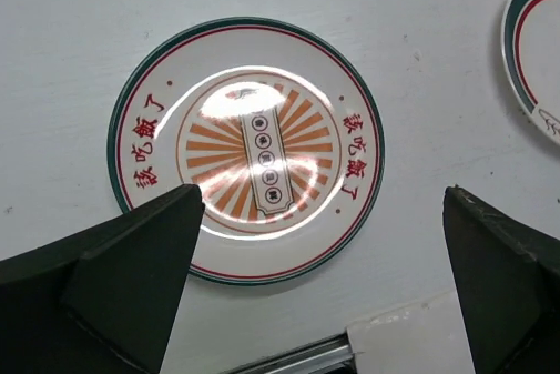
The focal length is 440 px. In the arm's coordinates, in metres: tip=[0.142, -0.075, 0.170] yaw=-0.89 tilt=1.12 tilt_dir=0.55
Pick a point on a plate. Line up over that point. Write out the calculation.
Plate: pixel (246, 109)
Spot straight below the gripper: (271, 220)
Offset right in the image ≈ -0.020 m
Offset up in the image ≈ 0.077 m
Image right, in the arm's axes = (cos(yaw), sin(yaw)) = (cos(-0.89), sin(-0.89)) = (0.629, -0.777)
Image up, in the arm's axes = (-sin(yaw), cos(yaw)) = (0.777, 0.629)
Move = offset right × image right + offset up × image up = -0.020 × (0.629, -0.777) + 0.077 × (0.777, 0.629) = (0.047, 0.064) m
Goal = tip + move = (0.142, -0.075) + (0.047, 0.064) = (0.189, -0.011) m
Length of the move = √(0.047² + 0.064²) = 0.079 m
Lined up before the move (within 0.02 m)? 0.079 ≥ 0.02, so no
